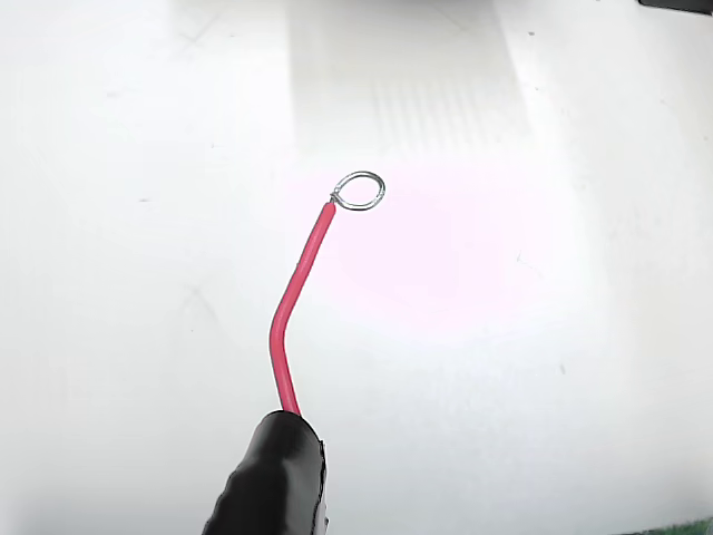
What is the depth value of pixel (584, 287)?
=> Pixel (584, 287) appears at a camera distance of 25.7 cm.
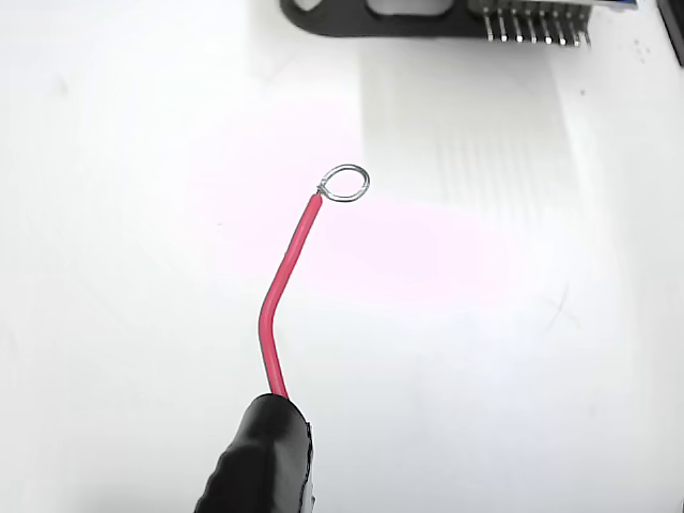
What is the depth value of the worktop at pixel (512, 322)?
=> The worktop at pixel (512, 322) appears at a camera distance of 26.9 cm.
